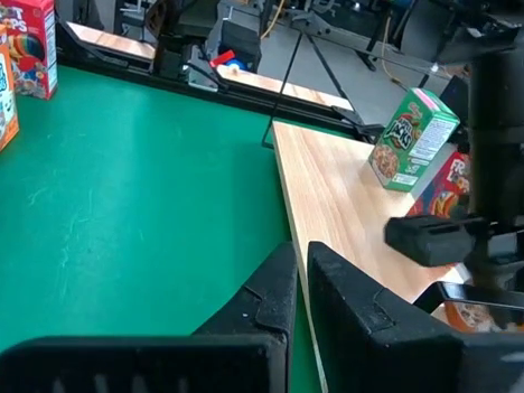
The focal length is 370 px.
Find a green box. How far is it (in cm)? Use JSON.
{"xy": [421, 128], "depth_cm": 45.0}
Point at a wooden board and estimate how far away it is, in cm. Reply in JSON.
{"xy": [234, 74], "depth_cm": 72.7}
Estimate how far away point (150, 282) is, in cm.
32.6
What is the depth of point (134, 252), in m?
0.346
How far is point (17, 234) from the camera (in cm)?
31.9
